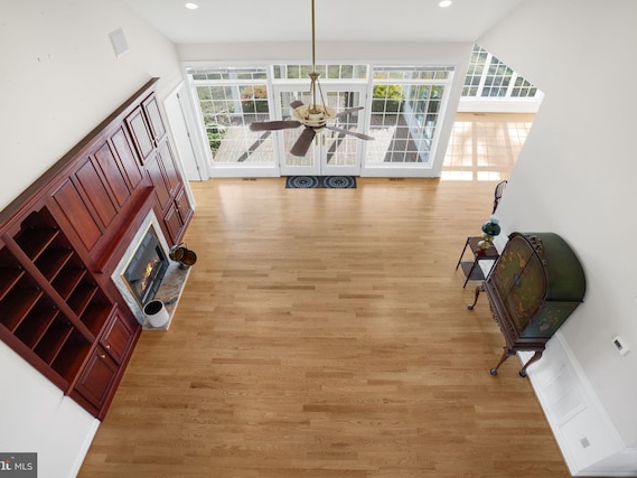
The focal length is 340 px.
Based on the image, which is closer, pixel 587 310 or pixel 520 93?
pixel 587 310

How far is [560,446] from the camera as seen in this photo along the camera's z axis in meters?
3.24

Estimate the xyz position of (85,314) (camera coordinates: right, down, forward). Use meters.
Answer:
(-2.43, 0.78, 3.53)

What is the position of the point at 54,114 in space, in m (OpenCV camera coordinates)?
(-2.33, -1.09, 2.97)

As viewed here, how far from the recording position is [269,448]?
3264 mm

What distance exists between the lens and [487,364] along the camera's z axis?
388 cm

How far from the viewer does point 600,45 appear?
9.58 ft

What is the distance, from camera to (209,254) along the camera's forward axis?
17.4ft

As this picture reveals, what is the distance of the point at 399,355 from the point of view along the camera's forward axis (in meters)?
3.97

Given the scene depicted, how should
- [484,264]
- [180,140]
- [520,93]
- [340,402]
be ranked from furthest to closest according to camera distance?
[520,93] > [180,140] > [484,264] > [340,402]

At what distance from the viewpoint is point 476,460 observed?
317 cm

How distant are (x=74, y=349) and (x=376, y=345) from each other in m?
3.18

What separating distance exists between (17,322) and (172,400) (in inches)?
66.4

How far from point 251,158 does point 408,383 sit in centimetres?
509

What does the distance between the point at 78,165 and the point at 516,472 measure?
16.2 feet

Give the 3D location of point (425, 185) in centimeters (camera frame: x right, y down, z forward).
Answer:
(212, -106, 669)

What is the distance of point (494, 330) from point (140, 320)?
4.41 metres

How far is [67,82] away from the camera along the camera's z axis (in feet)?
10.3

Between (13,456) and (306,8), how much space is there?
17.2 ft

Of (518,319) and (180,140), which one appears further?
(180,140)

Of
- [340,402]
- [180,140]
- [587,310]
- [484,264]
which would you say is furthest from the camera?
[180,140]

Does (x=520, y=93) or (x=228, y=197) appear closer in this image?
(x=228, y=197)

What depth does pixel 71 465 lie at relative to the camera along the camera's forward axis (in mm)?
3048
